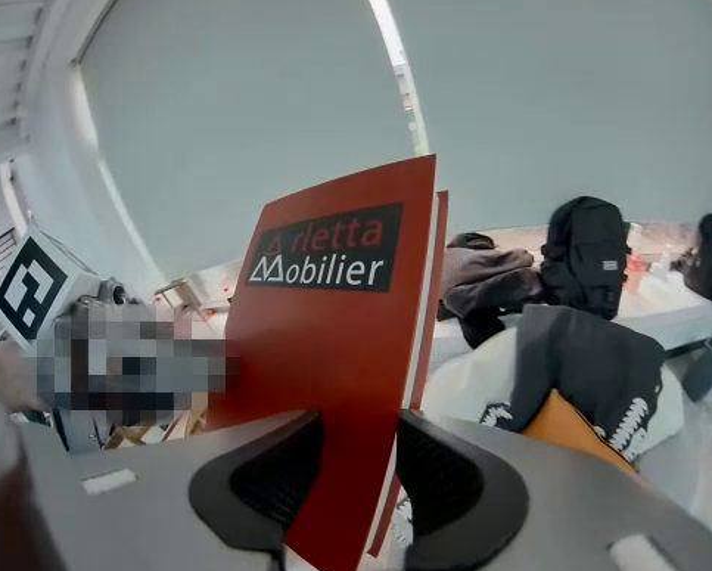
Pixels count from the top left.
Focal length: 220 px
in the picture how much farther away the spot at pixel column 179, row 210 is than the spot at pixel column 385, row 207
Measure in centimeters. Approximately 84.2 centimetres.
Need depth of the spot at pixel column 245, row 244 from the camera. Measure in centimeters. Approximately 99.4 centimetres.
How far back from the spot at pixel column 518, row 387 is the spot at pixel column 299, row 112 along the optical axis in centimeters? Approximately 14.7 centimetres.
At what distance from the camera does the spot at pixel column 358, row 292 appear in centimeters? Approximately 12.4 centimetres.
The spot at pixel column 490, row 176 is how far from the camera in centimeters? Approximately 63.9 centimetres.
